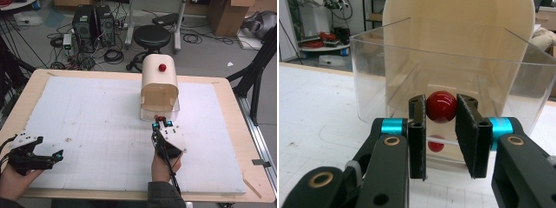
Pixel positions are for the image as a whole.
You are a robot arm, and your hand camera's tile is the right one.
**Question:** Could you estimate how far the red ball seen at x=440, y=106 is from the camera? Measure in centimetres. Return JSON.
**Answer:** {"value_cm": 10.8}

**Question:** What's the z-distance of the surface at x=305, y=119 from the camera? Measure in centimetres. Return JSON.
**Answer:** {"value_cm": 30.7}

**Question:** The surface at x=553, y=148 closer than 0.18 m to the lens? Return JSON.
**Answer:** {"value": false}

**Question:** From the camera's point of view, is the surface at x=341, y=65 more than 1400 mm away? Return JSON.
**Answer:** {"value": true}

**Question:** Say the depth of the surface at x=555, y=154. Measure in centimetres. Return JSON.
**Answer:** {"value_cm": 27.1}

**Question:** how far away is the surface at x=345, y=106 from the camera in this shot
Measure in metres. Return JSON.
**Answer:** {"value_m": 0.347}

